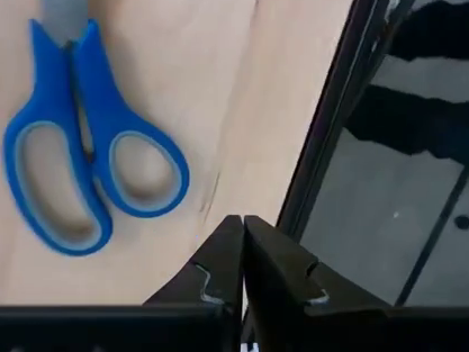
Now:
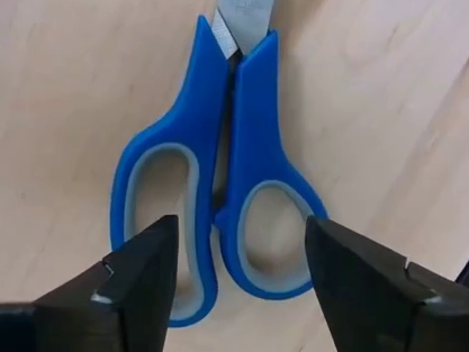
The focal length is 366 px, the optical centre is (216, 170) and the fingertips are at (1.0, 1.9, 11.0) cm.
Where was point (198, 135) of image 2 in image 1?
[57, 110]
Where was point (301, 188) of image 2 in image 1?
[152, 132]
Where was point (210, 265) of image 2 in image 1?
[100, 205]
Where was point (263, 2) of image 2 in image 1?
out of view
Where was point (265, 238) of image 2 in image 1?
[140, 172]
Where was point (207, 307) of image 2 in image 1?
[107, 234]
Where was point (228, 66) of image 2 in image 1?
[64, 53]
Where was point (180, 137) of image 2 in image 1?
[44, 116]
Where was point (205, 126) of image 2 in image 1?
[60, 102]
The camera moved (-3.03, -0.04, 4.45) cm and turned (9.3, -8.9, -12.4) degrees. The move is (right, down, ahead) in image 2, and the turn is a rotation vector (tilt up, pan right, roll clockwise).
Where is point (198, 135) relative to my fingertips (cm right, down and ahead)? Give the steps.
In image 1: (57, 110)
Lens distortion: small
Without the rotation = (57, 110) rotated by (-9.3, 8.9, 12.4) degrees = (132, 147)
Disparity in x = 132 - 198 = -66 px
Pixels from centre = 132 - 216 = -84 px
Depth = (focal length × move right - pixels from centre × move ahead) / disparity = (366 × (-3.03) - (-84) × 4.45) / (-66) = (-1108.98 - (-373.8)) / (-66) = -735.18 / (-66) = 11.1 cm
Right of the camera = (x - centre x) × depth / focal length = (198 - 216) × 11.1 / 366 = -0.5 cm
Down from the camera = (y - centre y) × depth / focal length = (135 - 170) × 11.1 / 366 = -1.1 cm
Offset = (right, down, depth) - fingertips = (-0.5, -1.1, 11.1) - (1.0, 1.9, 11.0) = (-1.5, -3.0, 0.1) cm
Between the fingers? no
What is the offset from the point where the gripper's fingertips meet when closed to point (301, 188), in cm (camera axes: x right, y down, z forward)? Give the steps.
In image 1: (152, 132)
Lens distortion: small
Without the rotation = (152, 132) rotated by (-9.3, 8.9, 12.4) degrees = (212, 185)
Disparity in x = 212 - 301 = -89 px
Pixels from centre = 212 - 216 = -4 px
Depth = (focal length × move right - pixels from centre × move ahead) / disparity = (366 × (-3.03) - (-4) × 4.45) / (-89) = (-1108.98 - (-17.8)) / (-89) = -1091.18 / (-89) = 12.3 cm
Right of the camera = (x - centre x) × depth / focal length = (301 - 216) × 12.3 / 366 = 2.9 cm
Down from the camera = (y - centre y) × depth / focal length = (188 - 170) × 12.3 / 366 = 0.6 cm
Offset = (right, down, depth) - fingertips = (2.9, 0.6, 12.3) - (1.0, 1.9, 11.0) = (1.9, -1.3, 1.3) cm
Between the fingers? no
